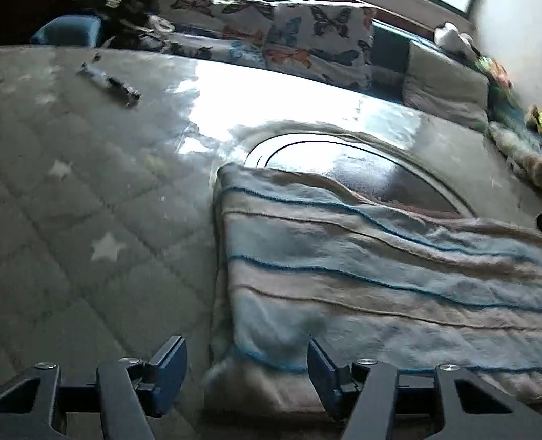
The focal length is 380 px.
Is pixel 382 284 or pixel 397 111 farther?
pixel 397 111

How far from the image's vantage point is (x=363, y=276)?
253 mm

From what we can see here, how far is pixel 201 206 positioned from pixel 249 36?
1659 millimetres

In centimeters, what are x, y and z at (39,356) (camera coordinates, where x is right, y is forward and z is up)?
(-12.1, 16.6, -6.9)

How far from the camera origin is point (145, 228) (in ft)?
0.857

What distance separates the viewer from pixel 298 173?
0.322 meters

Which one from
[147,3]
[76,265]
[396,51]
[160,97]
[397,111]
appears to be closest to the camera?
[76,265]

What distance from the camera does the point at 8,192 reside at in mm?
251

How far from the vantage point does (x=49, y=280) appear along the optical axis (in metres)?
0.204

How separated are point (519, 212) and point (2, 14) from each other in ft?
8.387

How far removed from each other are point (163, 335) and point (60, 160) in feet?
0.650

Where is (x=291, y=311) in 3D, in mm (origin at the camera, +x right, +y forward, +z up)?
(12, 212, -51)

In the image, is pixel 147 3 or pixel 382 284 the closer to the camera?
pixel 382 284

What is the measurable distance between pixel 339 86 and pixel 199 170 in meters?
1.691

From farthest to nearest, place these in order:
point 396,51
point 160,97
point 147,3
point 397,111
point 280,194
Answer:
1. point 396,51
2. point 147,3
3. point 397,111
4. point 160,97
5. point 280,194

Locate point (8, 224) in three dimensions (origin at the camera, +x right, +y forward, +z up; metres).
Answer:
(-0.186, 0.228, 0.001)

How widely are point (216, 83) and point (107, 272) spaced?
1.231 ft

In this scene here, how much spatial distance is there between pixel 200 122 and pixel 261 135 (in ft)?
0.225

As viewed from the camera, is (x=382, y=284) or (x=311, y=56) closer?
(x=382, y=284)

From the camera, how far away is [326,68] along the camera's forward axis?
1.802 metres

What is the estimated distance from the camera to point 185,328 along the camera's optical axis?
0.206 m

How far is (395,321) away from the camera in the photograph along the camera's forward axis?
0.756ft

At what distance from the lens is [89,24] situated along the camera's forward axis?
46.20 inches
